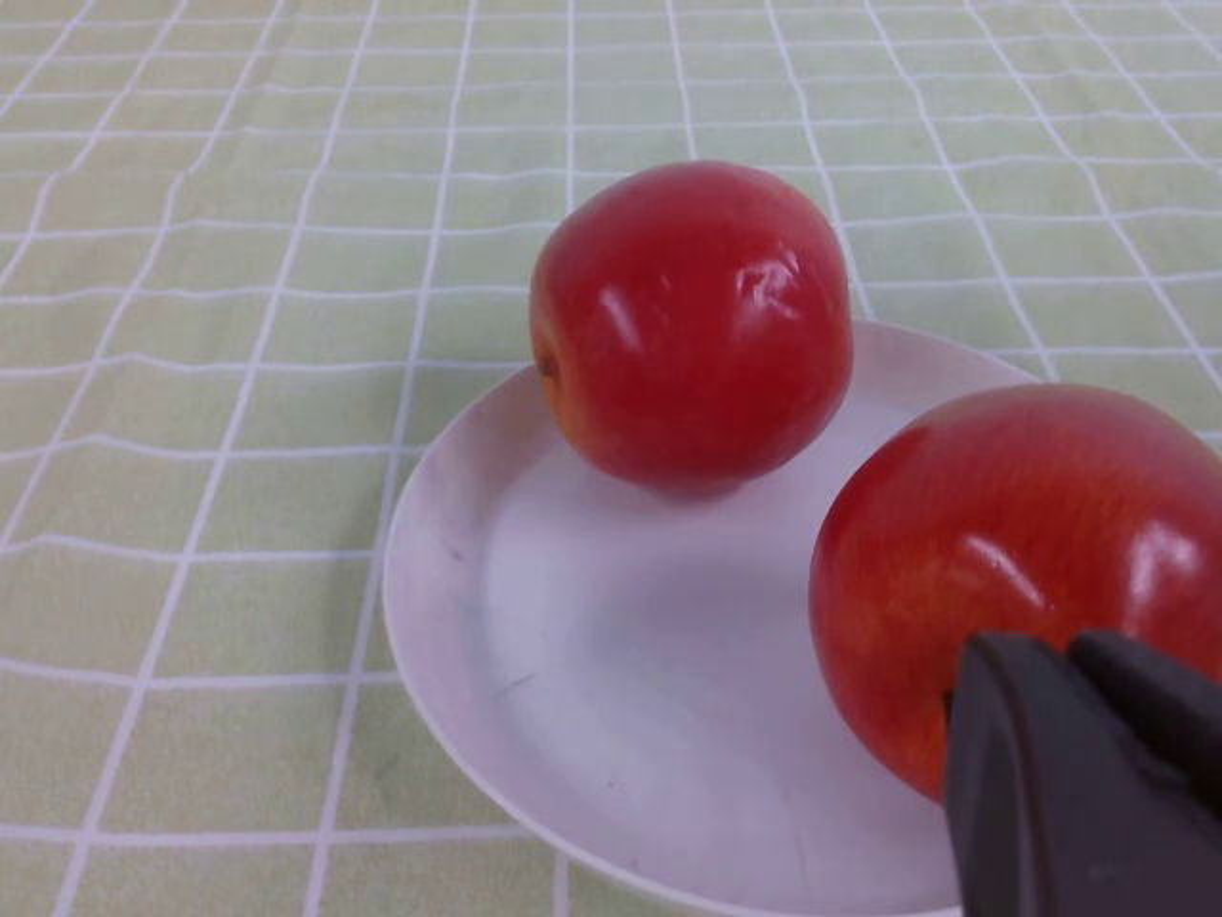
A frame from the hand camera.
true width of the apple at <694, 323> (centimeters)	7.3
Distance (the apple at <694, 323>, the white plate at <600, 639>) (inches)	3.1
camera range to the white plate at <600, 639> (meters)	0.271
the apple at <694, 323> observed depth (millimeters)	245
